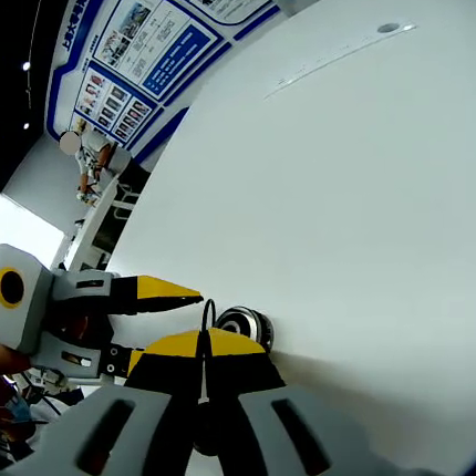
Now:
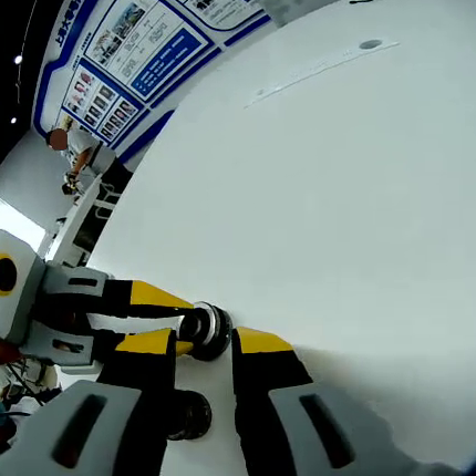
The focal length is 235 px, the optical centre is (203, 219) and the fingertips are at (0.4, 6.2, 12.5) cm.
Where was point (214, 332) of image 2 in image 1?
[254, 339]
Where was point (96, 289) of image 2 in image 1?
[103, 289]
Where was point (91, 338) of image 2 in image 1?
[98, 351]
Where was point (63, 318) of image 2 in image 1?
[75, 324]
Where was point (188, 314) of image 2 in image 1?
[223, 319]
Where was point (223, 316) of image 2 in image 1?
[263, 320]
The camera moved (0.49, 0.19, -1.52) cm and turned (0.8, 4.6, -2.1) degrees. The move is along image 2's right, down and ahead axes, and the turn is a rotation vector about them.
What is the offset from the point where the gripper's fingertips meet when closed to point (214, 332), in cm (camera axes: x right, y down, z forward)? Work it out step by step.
Same point in image 1: (254, 339)
Lens distortion: too large to triangulate
Estimated depth ≈ 14.3 cm
Right of the camera ≈ 0.8 cm
Down from the camera ≈ 7.5 cm
From the fingertips = (right, down, depth) − fingertips = (0.8, 7.5, 14.3) − (0.4, 6.2, 12.5) = (0.4, 1.3, 1.8) cm
Would closing now pinch that exact spot? no
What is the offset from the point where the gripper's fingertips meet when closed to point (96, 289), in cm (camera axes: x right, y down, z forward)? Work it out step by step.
Same point in image 1: (103, 289)
Lens distortion: too large to triangulate
Estimated depth ≈ 15.7 cm
Right of the camera ≈ -8.0 cm
Down from the camera ≈ 5.2 cm
From the fingertips = (right, down, depth) − fingertips = (-8.0, 5.2, 15.7) − (0.4, 6.2, 12.5) = (-8.4, -1.0, 3.2) cm
Would closing now pinch that exact spot? no
